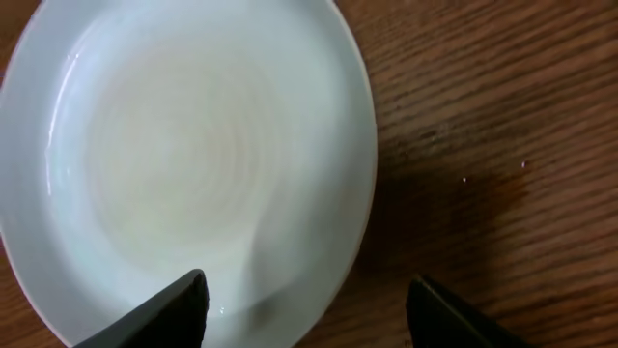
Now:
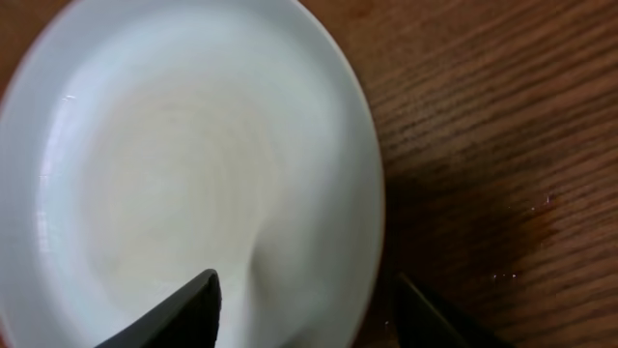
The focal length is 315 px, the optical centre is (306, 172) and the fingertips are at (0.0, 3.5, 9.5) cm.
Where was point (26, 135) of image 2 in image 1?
[36, 90]
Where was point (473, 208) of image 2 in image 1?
[456, 171]
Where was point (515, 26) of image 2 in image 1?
[506, 4]
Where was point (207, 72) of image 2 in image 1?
[216, 39]
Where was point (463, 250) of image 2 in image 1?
[445, 209]
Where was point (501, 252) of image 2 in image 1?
[478, 211]
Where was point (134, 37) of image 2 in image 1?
out of view
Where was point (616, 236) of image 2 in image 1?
[578, 198]
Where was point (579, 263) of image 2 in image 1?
[545, 221]
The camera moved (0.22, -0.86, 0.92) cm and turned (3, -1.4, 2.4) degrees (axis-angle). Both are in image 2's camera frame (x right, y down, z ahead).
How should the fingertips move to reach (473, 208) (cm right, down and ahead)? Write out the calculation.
Match in image 1: (456, 171)
Lens distortion: small
Corrected for the turn = (456, 171) rotated by (-3, 1.4, -2.4) degrees = (466, 181)
Parallax in y = 181 - 208 = -27 px
Pixels from centre = 181 - 172 = 9 px
Depth = (focal length × move down - pixels from centre × move ahead) / parallax = (315 × (-0.86) - 9 × 0.92) / (-27) = (-270.9 - 8.28) / (-27) = -279.18 / (-27) = 10.3 cm
Right of the camera = (x - centre x) × depth / focal length = (473 - 306) × 10.3 / 315 = 5.5 cm
Down from the camera = (y - centre y) × depth / focal length = (208 - 172) × 10.3 / 315 = 1.2 cm
From the fingertips = (right, down, depth) - fingertips = (5.5, 1.2, 10.3) - (0.0, 3.5, 9.5) = (5.5, -2.3, 0.8) cm
Would closing now pinch that exact spot? no
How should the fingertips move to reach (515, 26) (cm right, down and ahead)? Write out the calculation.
Match in image 1: (506, 4)
Lens distortion: small
Corrected for the turn = (506, 4) rotated by (-3, 1.4, -2.4) degrees = (505, 14)
Parallax in y = 14 - 26 = -12 px
Pixels from centre = 14 - 172 = -158 px
Depth = (focal length × move down - pixels from centre × move ahead) / parallax = (315 × (-0.86) - (-158) × 0.92) / (-12) = (-270.9 - (-145.36)) / (-12) = -125.54 / (-12) = 10.5 cm
Right of the camera = (x - centre x) × depth / focal length = (515 - 306) × 10.5 / 315 = 7.0 cm
Down from the camera = (y - centre y) × depth / focal length = (26 - 172) × 10.5 / 315 = -4.9 cm
From the fingertips = (right, down, depth) - fingertips = (7.0, -4.9, 10.5) - (0.0, 3.5, 9.5) = (7.0, -8.4, 1.0) cm
Would closing now pinch that exact spot? no
